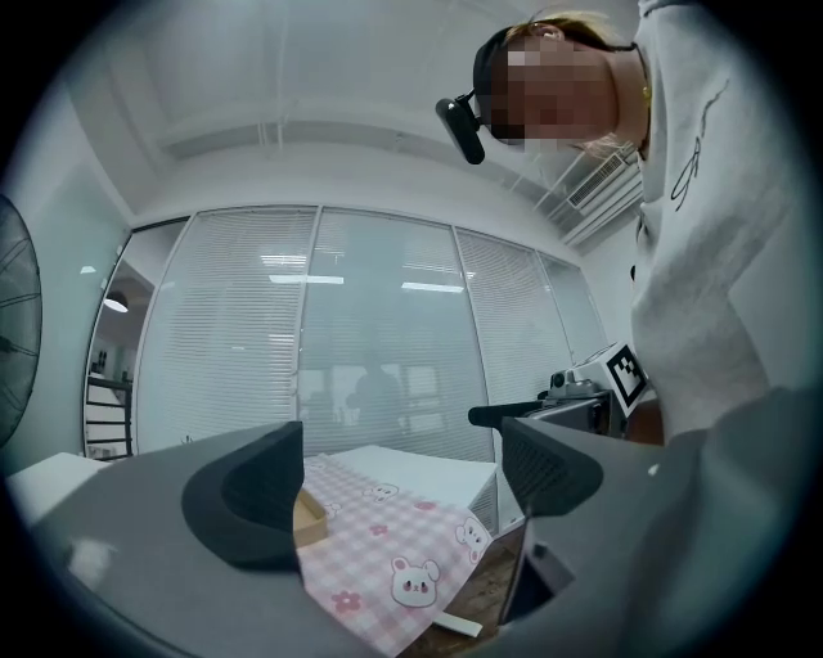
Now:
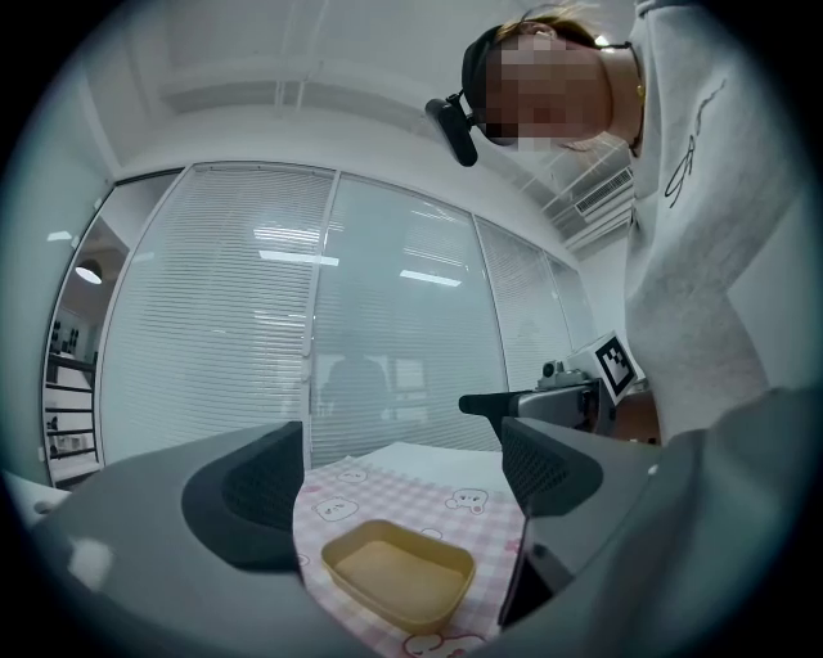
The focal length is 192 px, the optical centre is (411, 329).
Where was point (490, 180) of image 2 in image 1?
[476, 186]
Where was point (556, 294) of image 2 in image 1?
[550, 295]
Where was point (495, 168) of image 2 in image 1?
[481, 173]
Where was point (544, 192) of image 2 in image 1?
[535, 188]
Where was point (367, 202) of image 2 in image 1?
[345, 232]
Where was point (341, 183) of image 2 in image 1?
[323, 216]
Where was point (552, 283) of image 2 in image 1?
[546, 283]
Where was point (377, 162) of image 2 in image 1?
[356, 190]
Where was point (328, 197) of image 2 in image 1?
[310, 233]
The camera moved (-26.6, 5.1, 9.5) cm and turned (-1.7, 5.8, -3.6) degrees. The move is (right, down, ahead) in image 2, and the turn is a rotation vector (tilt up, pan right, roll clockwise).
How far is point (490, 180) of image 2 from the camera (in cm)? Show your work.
Same point in image 1: (476, 186)
Lens distortion: too large to triangulate
Depth ~ 193.3 cm
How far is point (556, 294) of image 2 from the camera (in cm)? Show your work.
Same point in image 1: (550, 295)
Lens distortion: too large to triangulate
Depth ~ 177.7 cm
